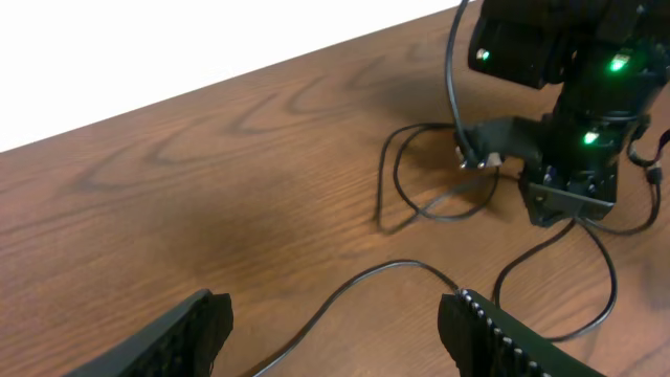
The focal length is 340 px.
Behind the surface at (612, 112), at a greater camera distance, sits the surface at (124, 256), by 0.138 m.
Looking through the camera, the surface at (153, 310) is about 0.346 m away.
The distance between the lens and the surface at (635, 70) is 0.214 m.
